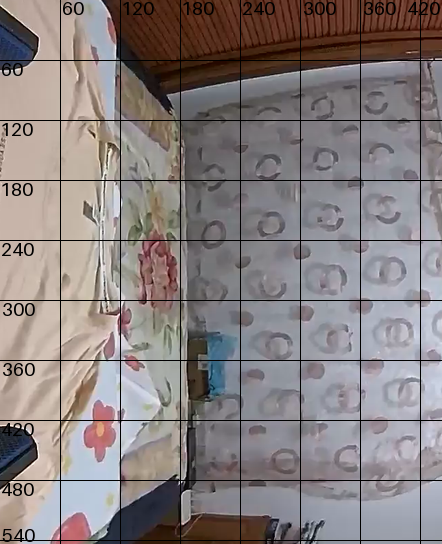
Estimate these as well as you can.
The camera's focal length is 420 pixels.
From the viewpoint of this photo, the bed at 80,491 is 0.36 metres away.
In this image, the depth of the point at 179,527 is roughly 1.87 metres.
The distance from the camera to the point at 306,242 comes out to 2.13 metres.
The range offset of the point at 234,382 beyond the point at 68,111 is 1.72 metres.
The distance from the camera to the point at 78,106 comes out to 0.41 metres.
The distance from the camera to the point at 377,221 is 2.06 metres.
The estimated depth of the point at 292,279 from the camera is 2.13 metres.
